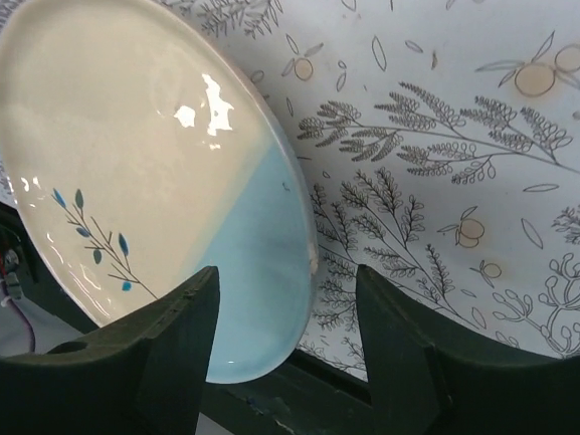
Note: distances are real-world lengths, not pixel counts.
est. distance point (105,203) to point (295,411):
194 mm
point (105,203) depth estimate:
213 mm
which nearer point (131,27) vs point (286,105):
point (131,27)
point (295,411) camera depth:
283 mm
